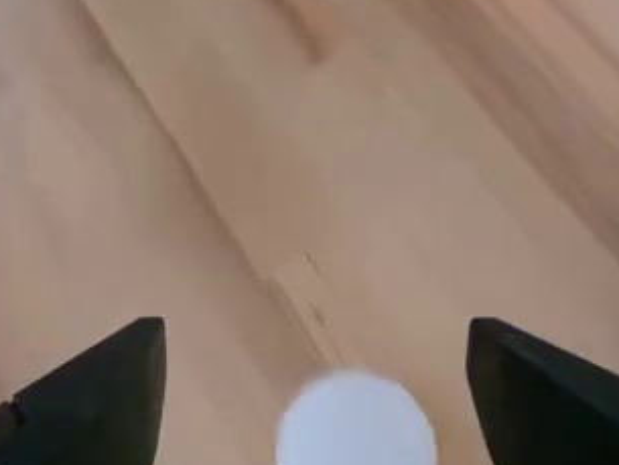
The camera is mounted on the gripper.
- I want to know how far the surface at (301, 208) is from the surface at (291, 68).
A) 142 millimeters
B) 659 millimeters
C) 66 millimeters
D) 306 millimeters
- C
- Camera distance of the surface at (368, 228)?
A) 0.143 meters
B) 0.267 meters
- B
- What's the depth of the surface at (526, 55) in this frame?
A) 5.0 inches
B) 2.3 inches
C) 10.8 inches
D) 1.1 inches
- C
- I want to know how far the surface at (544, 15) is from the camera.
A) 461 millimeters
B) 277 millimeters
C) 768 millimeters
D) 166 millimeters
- B
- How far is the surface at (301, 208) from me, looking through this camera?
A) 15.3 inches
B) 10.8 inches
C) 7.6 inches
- B
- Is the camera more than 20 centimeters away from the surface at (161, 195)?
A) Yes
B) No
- A
